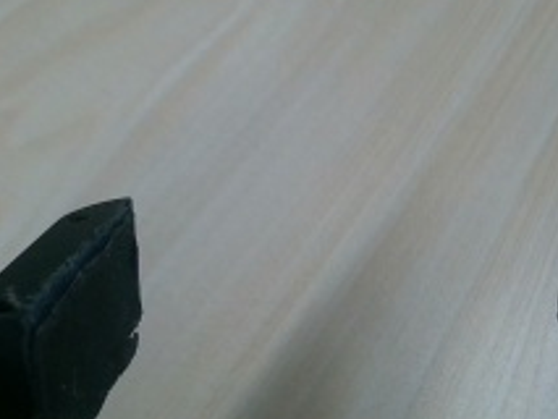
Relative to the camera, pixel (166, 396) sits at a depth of 153 mm.
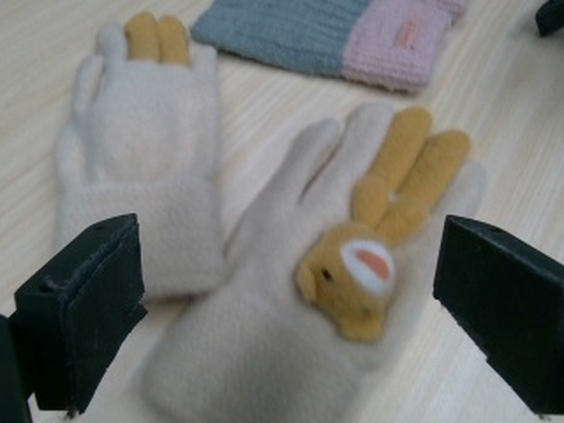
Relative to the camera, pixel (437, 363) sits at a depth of 167 mm.
